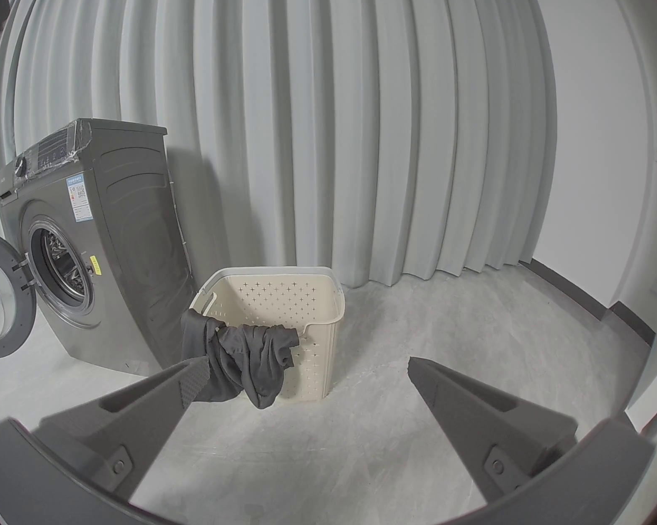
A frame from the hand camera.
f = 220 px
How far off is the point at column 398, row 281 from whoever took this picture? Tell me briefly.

About 127.4 centimetres.

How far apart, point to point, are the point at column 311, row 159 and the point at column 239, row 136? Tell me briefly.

Around 33.4 centimetres, point to point.

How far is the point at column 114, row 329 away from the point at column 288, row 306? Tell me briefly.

I'd say 58.4 centimetres.

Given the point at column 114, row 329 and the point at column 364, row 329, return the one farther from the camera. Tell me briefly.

The point at column 364, row 329 is more distant.

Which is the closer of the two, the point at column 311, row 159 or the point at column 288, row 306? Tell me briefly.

I'd say the point at column 288, row 306.

